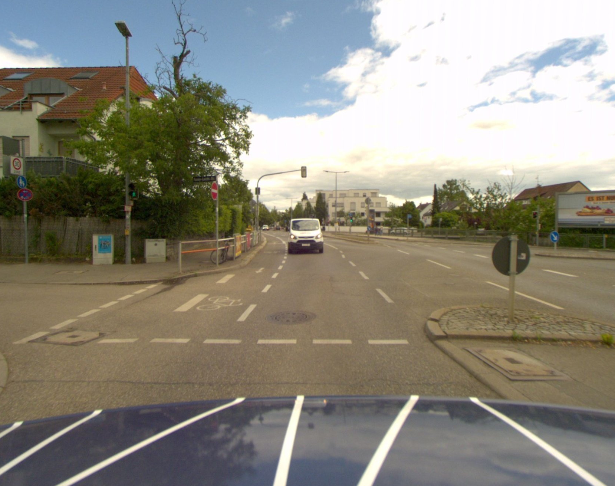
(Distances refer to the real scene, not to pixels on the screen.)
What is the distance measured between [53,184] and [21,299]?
615 centimetres

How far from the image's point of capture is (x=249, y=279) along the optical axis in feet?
33.9

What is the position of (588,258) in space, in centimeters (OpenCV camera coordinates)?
(1268, 68, 1558)

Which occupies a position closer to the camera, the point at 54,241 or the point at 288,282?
the point at 288,282

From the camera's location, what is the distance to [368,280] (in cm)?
927

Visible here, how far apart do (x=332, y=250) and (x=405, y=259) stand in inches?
219

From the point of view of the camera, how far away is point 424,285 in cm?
849

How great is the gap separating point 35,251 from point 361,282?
37.3 ft

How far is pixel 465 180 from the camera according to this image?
33.8 meters

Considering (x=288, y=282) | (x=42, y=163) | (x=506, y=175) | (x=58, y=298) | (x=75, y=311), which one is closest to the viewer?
(x=75, y=311)

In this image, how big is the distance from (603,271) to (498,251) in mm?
9563

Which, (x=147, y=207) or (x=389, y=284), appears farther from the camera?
(x=147, y=207)

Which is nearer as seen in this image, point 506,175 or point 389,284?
point 389,284

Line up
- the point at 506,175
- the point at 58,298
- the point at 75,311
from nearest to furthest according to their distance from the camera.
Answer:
1. the point at 75,311
2. the point at 58,298
3. the point at 506,175

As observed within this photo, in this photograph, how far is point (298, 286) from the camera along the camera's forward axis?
9.21 meters

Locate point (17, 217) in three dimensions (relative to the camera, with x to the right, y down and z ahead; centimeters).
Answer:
(-1023, -89, 1166)

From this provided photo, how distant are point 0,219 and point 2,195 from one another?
0.85m

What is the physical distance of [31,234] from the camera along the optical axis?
11.7 metres

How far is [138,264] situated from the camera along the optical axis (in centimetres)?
1236

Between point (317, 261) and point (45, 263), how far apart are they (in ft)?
32.0

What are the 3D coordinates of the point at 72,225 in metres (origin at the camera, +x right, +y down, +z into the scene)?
(-8.42, -0.65, 11.90)

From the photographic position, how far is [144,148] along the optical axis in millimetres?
9969

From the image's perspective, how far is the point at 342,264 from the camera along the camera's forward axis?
12.9m
